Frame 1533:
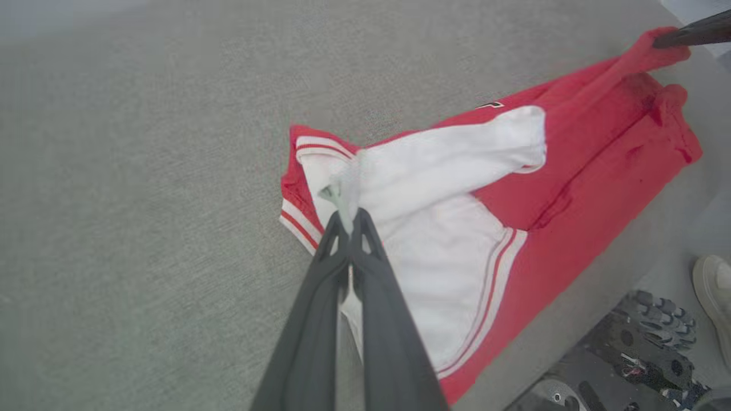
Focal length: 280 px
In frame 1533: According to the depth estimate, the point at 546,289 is 0.220 m from the camera.
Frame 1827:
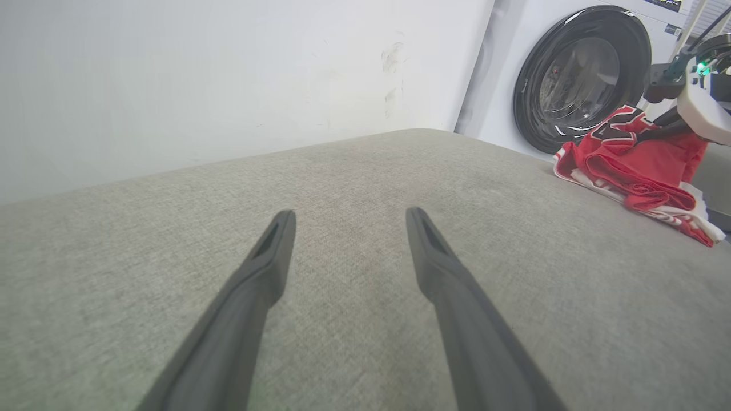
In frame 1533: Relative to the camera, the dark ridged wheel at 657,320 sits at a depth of 0.480 m.
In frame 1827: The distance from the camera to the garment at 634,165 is 0.320 m.
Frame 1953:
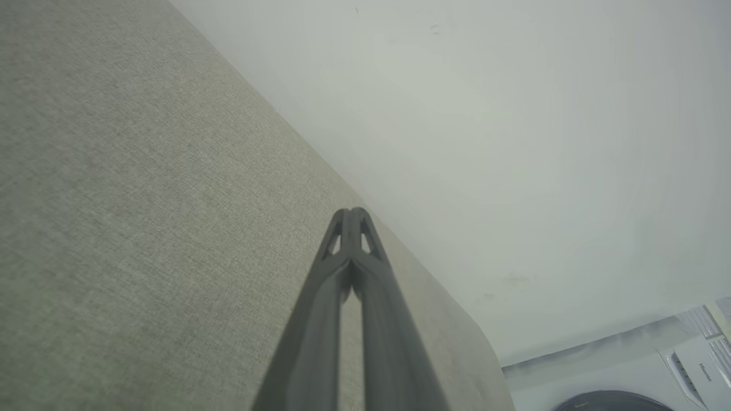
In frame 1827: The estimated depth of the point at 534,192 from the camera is 0.283 m.
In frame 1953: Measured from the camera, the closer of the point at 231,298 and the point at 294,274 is the point at 231,298.
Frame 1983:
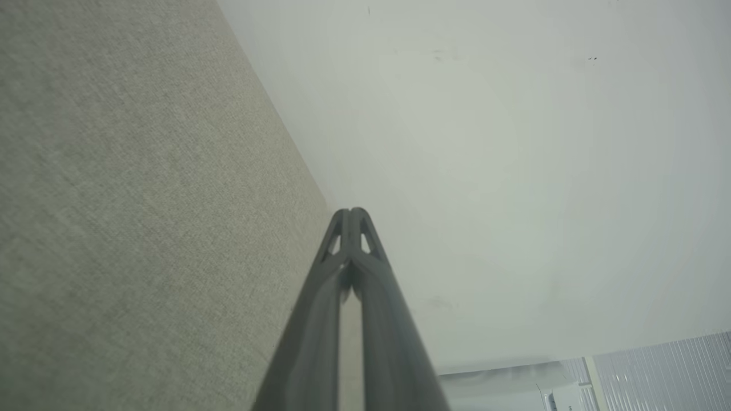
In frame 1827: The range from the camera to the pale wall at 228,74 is 0.401 m.
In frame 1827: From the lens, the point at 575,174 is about 0.350 m away.
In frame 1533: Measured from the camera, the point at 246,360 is 0.181 m away.
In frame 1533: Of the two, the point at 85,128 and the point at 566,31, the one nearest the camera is the point at 85,128.
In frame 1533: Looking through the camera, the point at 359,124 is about 0.250 m away.
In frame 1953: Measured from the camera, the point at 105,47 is 0.207 m away.
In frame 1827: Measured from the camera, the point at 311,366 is 0.101 m away.
